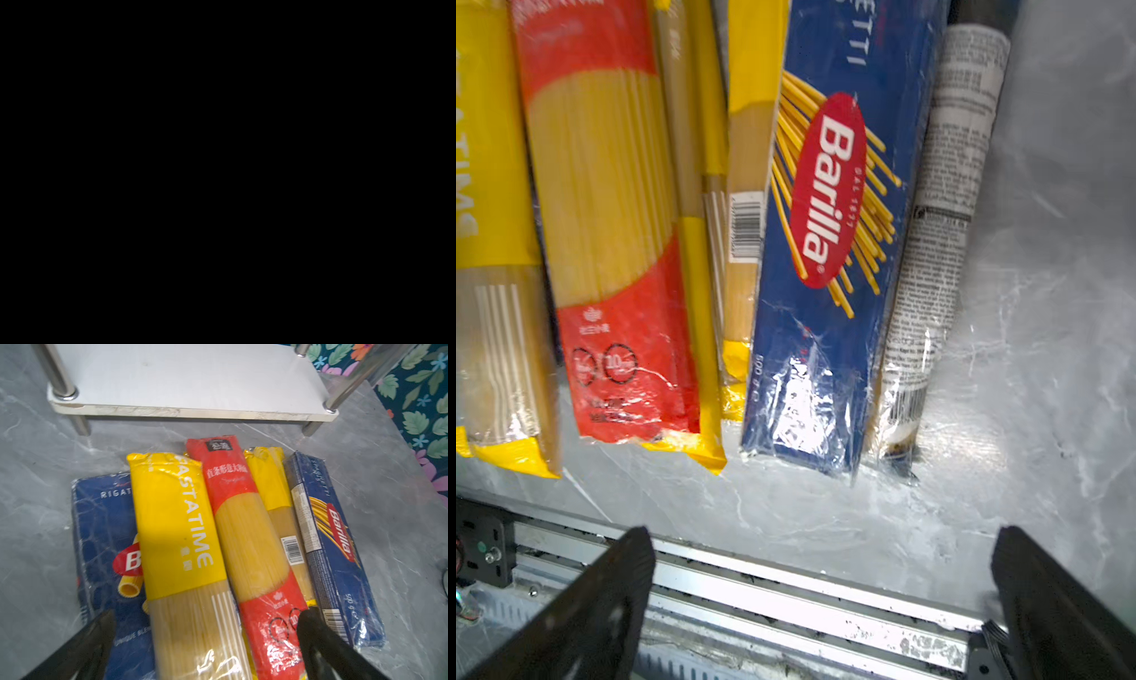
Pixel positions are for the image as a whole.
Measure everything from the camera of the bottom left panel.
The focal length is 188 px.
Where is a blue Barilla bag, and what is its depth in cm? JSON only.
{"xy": [333, 547], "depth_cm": 25.0}
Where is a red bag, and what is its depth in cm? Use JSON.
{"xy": [252, 530], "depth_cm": 22.8}
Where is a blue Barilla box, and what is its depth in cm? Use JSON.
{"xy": [101, 524], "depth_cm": 20.3}
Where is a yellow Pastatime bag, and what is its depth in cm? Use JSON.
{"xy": [177, 524], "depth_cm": 19.4}
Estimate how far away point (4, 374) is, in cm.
31.7
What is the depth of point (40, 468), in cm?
27.4
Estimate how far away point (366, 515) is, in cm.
38.8
